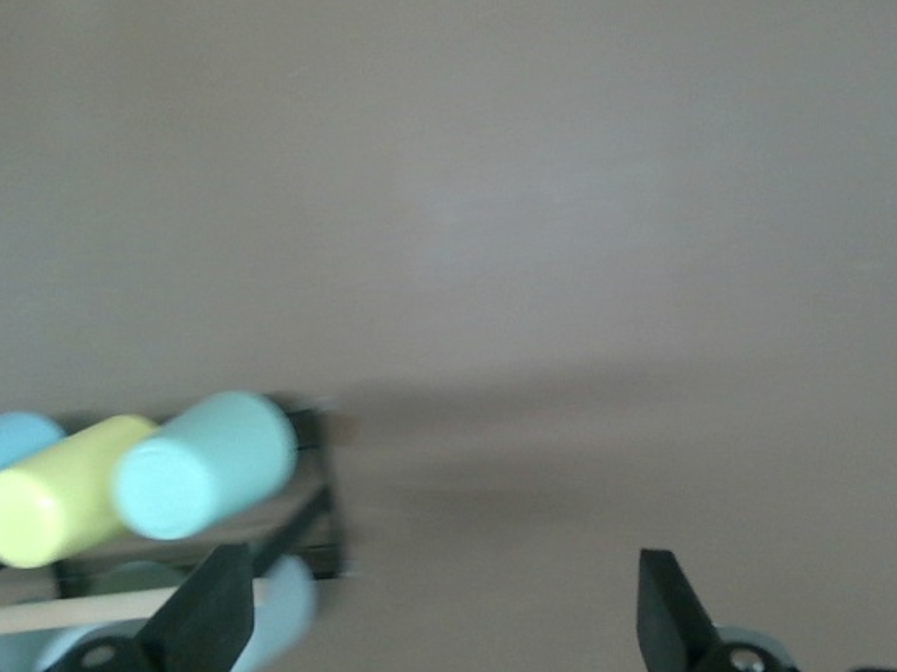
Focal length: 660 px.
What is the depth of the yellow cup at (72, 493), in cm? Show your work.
Physical size ≈ 6.1 cm
Opposite edges: (51, 447), (96, 543)
Size in pixels = √((96 - 51)² + (543 - 447)²) = 106 px
Depth = focal length × physical size / size in pixels = 660 × 6.1 / 106 = 38.0 cm
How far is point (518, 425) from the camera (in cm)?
49.9
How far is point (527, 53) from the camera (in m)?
0.481
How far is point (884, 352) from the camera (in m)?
0.484
